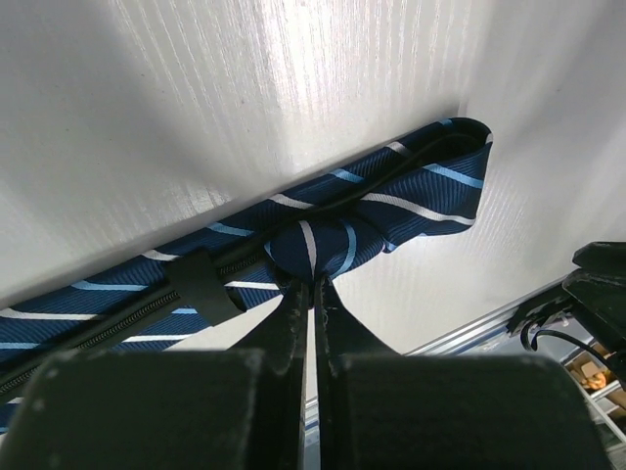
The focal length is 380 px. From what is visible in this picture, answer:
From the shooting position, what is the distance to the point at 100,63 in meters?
0.087

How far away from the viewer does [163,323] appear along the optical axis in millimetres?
149

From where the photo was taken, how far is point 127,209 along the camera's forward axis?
118mm

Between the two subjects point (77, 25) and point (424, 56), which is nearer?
point (77, 25)

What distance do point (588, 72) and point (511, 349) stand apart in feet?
1.354

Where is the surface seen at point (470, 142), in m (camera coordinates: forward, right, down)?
(0.146, 0.059, -0.037)

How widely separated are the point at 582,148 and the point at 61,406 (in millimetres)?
255

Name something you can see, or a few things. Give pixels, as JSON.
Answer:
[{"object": "navy tie", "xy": [423, 192]}]

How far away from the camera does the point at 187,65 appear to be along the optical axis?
0.095 metres

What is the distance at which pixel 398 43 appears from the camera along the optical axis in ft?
0.380

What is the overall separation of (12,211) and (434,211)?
13.8 centimetres

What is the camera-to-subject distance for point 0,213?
0.102 metres

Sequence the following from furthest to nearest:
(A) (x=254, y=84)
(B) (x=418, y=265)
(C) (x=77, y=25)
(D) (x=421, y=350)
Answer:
1. (D) (x=421, y=350)
2. (B) (x=418, y=265)
3. (A) (x=254, y=84)
4. (C) (x=77, y=25)

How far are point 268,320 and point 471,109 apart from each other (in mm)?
116

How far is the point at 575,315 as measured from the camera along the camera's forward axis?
419 mm

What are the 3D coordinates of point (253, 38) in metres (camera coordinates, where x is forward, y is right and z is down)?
(0.097, -0.016, -0.051)

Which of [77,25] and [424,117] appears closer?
[77,25]

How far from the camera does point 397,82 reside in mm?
126
